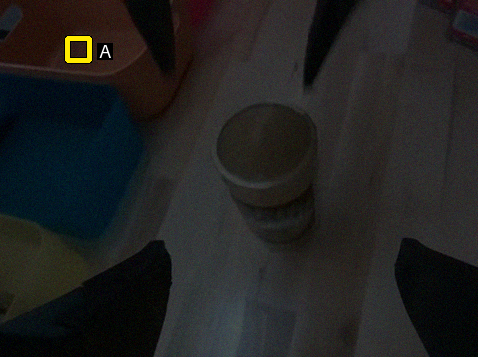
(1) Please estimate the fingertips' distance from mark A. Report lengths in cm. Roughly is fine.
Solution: Around 43 centimetres, I'd say.
